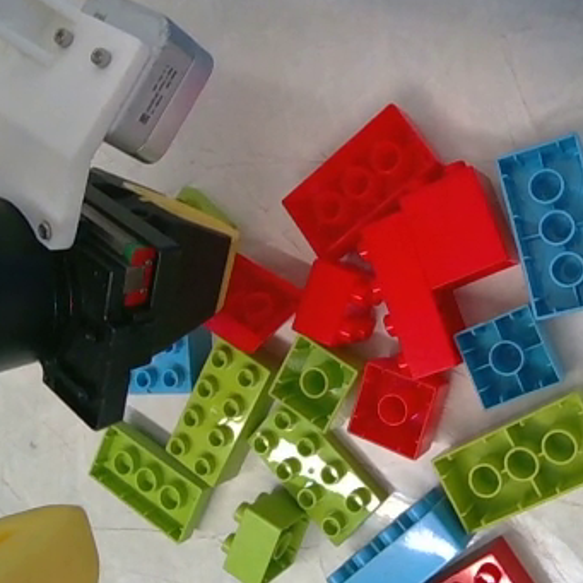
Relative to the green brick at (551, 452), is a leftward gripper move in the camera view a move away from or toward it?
away from

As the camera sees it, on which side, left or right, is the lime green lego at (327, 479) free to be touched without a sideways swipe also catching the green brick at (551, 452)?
left

